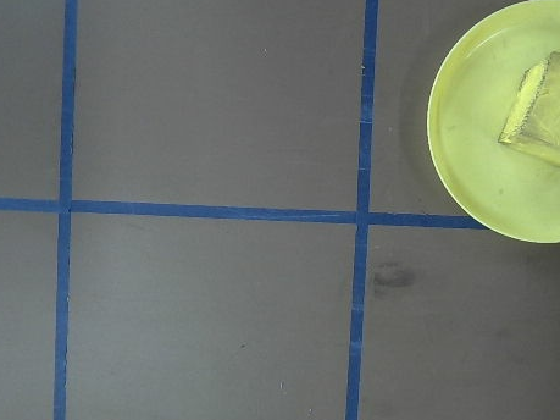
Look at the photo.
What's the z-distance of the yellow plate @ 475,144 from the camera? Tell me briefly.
Roughly 0.441 m.
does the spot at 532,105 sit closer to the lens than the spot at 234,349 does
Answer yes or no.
yes
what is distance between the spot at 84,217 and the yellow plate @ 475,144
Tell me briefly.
0.321 m or so.
